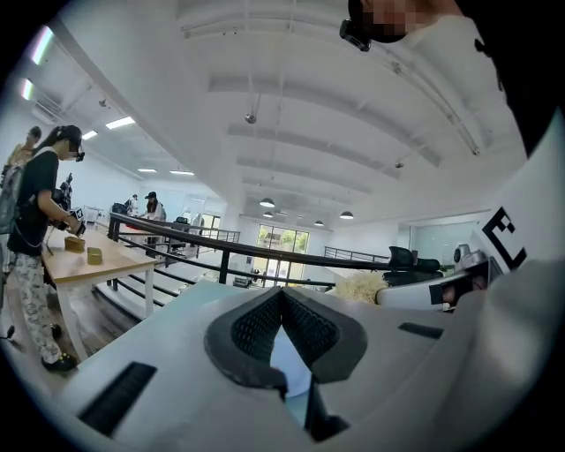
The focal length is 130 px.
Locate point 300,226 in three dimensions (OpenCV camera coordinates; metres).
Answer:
(1.096, 0.251, 7.080)

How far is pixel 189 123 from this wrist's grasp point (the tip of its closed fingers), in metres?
2.979

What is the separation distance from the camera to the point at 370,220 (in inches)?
203.14

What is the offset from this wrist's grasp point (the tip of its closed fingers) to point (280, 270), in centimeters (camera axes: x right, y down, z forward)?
(-0.5, 288.9, 758.6)

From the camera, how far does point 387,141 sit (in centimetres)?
241.2

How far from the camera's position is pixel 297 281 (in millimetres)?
1067

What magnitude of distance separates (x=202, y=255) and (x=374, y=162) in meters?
6.159

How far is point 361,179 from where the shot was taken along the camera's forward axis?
14.251ft

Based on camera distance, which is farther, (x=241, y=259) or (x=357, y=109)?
(x=241, y=259)

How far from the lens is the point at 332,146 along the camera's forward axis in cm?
324.2

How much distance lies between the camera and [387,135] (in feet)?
7.116

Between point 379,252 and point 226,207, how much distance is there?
6.311m

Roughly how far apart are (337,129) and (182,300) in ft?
12.276

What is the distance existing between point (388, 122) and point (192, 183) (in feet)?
20.810

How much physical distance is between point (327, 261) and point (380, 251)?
4870mm

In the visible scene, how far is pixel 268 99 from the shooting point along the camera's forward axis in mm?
2027

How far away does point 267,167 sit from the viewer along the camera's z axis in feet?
15.269

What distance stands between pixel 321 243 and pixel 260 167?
4970 mm

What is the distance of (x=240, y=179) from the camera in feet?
19.002

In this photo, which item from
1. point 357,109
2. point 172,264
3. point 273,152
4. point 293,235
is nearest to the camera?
point 357,109

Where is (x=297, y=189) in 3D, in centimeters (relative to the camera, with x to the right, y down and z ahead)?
(75.0, -145.0, 578.9)

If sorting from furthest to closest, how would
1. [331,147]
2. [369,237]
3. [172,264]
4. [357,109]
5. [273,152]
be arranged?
[369,237] → [273,152] → [331,147] → [172,264] → [357,109]

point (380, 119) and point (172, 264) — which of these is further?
point (172, 264)

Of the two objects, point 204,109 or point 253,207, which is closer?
point 204,109

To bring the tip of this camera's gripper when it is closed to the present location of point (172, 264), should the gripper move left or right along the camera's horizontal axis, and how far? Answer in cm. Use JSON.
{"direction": "left", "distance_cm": 232.0}

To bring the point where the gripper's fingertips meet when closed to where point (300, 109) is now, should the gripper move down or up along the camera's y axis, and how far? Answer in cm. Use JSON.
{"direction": "up", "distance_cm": 240.0}

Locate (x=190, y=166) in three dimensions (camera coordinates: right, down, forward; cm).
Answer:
(-183.2, -113.0, 228.8)
